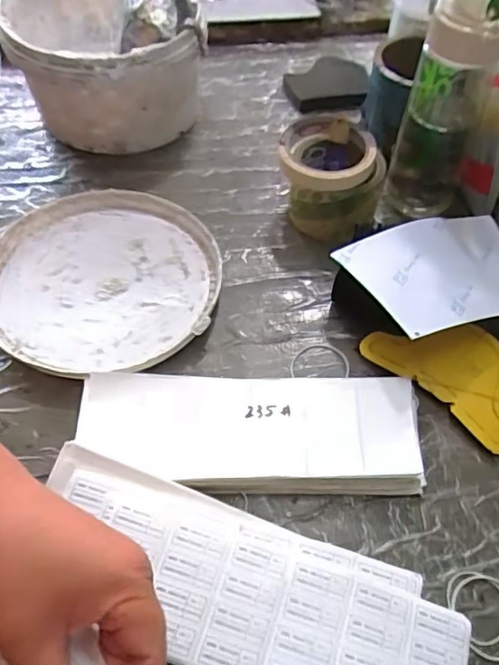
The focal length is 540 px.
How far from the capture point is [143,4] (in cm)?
54.6

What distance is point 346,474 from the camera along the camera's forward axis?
1.284 ft

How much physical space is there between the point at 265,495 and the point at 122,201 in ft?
1.100

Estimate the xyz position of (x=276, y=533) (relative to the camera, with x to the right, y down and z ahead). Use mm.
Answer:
(19, 142, 375)

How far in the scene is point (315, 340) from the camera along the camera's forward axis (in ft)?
1.602

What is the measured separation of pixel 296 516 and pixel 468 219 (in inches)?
13.24

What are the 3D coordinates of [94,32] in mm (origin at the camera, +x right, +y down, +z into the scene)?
(-189, -368, 696)

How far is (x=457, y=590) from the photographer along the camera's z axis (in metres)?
0.366

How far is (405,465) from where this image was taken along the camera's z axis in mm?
390

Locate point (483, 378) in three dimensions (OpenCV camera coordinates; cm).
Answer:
(19.9, 3.9, 44.9)

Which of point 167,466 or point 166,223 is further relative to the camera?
point 166,223

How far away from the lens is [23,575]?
243mm

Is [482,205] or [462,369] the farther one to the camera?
[482,205]

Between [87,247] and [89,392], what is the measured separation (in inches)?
6.62

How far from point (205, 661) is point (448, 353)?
1.003ft

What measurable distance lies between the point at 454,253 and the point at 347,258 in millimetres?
103

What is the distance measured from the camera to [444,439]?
434 millimetres

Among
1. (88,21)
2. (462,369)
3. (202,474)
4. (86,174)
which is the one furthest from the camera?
(88,21)

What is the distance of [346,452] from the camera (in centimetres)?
40.0

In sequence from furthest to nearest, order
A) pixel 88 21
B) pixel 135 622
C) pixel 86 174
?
pixel 88 21
pixel 86 174
pixel 135 622

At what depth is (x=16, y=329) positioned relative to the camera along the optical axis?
485mm

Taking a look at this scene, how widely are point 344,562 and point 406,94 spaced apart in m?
0.448
